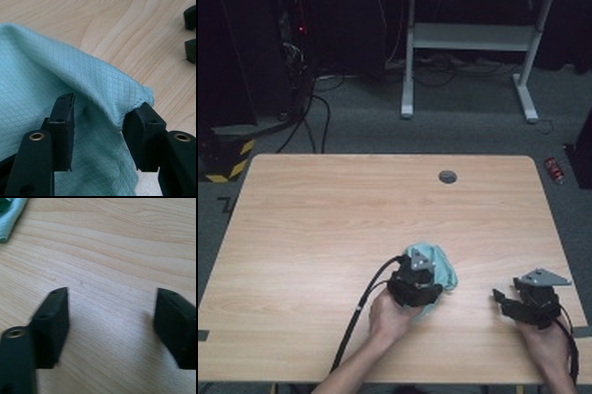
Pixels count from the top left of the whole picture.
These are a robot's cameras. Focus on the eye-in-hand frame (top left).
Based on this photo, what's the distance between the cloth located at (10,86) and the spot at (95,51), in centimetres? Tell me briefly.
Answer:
The cloth located at (10,86) and the spot at (95,51) are 9.2 centimetres apart.
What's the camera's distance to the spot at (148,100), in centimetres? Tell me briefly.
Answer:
The camera is separated from the spot at (148,100) by 9.6 centimetres.
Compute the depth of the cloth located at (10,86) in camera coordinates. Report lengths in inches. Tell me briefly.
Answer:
Relative to the camera, the cloth located at (10,86) sits at a depth of 3.8 inches.
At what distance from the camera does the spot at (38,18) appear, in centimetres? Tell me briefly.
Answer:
Seen from the camera, the spot at (38,18) lies at a depth of 17.2 centimetres.
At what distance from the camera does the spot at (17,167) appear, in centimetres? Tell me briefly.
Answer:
The spot at (17,167) sits 5.1 centimetres from the camera.
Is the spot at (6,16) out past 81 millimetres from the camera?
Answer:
Yes
